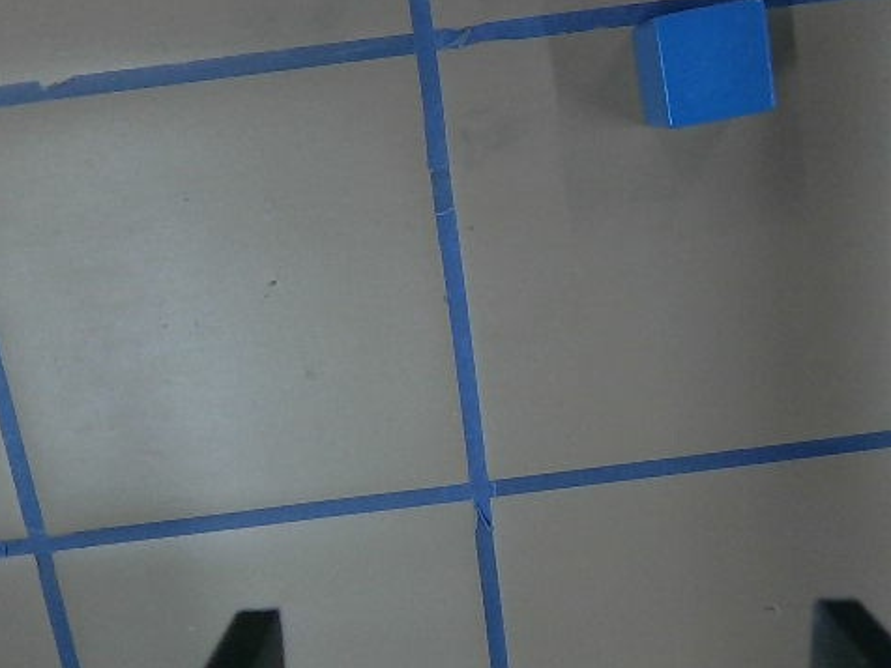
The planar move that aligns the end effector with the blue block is 9 centimetres right and 15 centimetres up.
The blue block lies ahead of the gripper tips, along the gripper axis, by 24 centimetres.
